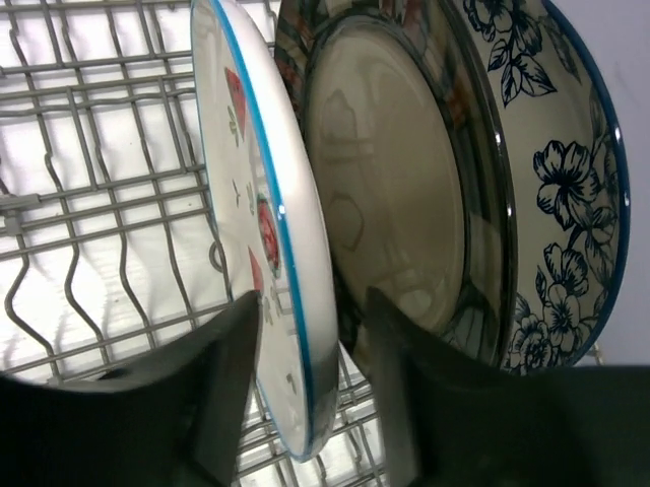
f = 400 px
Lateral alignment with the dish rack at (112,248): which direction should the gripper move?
Left

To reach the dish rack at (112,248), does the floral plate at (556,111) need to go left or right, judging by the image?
Left

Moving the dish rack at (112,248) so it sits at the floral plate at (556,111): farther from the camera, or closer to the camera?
Closer

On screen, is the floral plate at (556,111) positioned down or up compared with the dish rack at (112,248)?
Up

